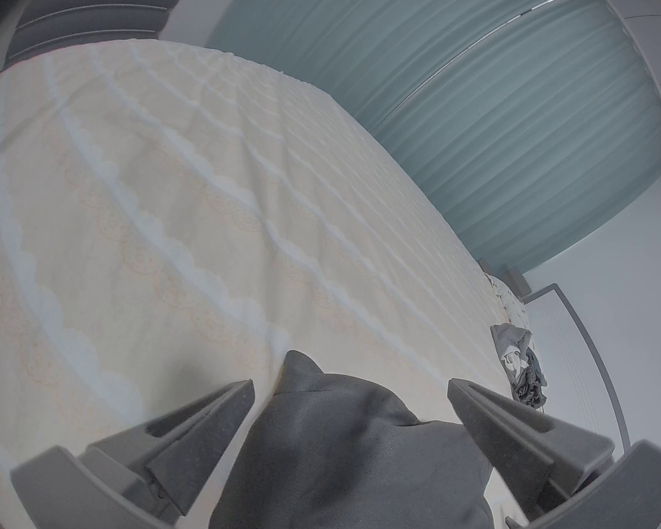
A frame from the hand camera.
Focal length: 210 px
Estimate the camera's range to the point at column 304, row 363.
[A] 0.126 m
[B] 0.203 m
[A] 0.126 m
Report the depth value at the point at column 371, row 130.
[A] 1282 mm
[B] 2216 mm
[A] 1282 mm
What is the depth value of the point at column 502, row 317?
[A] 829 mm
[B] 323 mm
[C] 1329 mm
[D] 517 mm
[A] 829 mm
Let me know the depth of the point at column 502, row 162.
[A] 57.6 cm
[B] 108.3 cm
[B] 108.3 cm
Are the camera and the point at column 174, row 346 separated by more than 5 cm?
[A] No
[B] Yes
[B] Yes
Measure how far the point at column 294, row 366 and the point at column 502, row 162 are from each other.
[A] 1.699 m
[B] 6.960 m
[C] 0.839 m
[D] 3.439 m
[A] 1.699 m
